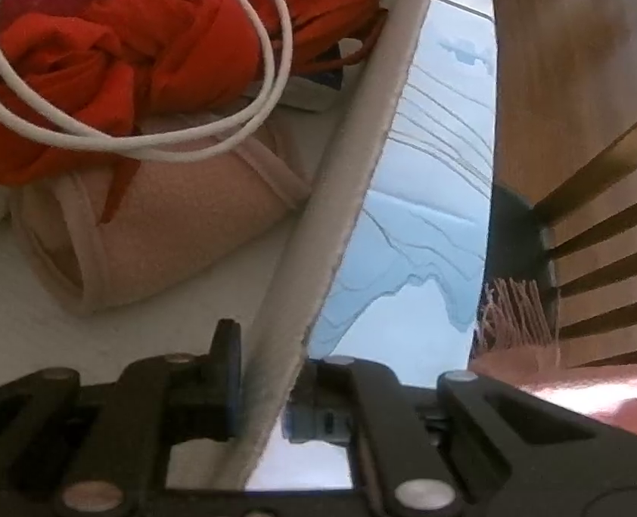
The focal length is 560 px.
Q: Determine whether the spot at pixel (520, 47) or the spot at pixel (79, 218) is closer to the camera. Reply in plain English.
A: Between the spot at pixel (520, 47) and the spot at pixel (79, 218), the lens is nearest to the spot at pixel (79, 218).
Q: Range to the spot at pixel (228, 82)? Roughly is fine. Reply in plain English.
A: Relative to the camera, the spot at pixel (228, 82) sits at a depth of 182 mm.
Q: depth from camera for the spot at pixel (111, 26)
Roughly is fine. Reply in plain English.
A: The distance between the lens and the spot at pixel (111, 26) is 153 mm.
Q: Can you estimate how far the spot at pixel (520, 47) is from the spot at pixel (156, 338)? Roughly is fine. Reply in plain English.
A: The distance separating the spot at pixel (156, 338) and the spot at pixel (520, 47) is roughly 1470 mm.
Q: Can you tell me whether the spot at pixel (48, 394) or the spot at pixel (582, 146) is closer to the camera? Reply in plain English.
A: The nearer to the camera, of the spot at pixel (48, 394) and the spot at pixel (582, 146), is the spot at pixel (48, 394).
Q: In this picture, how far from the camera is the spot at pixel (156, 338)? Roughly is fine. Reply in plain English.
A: The spot at pixel (156, 338) has a depth from the camera of 195 mm.
